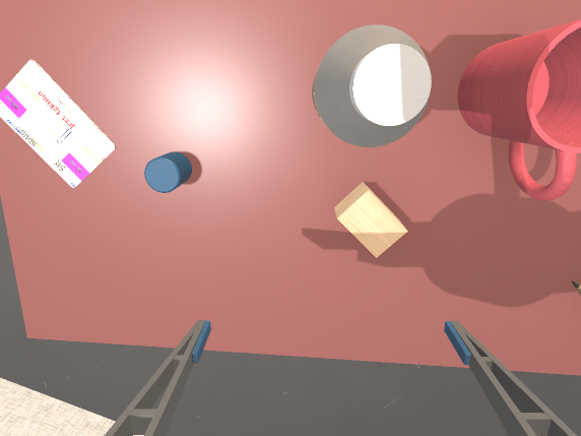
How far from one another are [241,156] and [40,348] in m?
0.276

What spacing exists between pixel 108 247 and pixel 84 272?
0.116 ft

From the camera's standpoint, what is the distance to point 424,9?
27.4 cm

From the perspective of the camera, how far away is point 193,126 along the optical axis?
0.304m

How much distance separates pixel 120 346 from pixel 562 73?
427 mm

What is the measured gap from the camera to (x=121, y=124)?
0.306m

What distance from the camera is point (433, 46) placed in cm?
28.1

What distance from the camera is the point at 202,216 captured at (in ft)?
1.068

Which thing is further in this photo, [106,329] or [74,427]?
[74,427]

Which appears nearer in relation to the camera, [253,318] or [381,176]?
[381,176]

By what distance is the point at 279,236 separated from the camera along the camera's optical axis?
32.8 centimetres

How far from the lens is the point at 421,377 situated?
36.6 centimetres

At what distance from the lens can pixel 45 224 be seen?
33.3cm

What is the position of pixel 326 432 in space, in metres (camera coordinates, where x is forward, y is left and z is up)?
(0.390, -0.037, -0.221)

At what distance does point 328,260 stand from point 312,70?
15.4cm

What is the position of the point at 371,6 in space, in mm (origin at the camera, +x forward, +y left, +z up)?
(275, -57, 149)

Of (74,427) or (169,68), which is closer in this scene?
(169,68)

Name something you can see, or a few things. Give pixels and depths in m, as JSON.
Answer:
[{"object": "cylinder", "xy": [168, 172], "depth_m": 0.281}, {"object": "block", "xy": [369, 220], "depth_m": 0.289}, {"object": "card", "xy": [52, 124], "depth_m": 0.307}, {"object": "bottle", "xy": [373, 86], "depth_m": 0.150}, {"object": "mug", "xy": [559, 96], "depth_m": 0.270}]
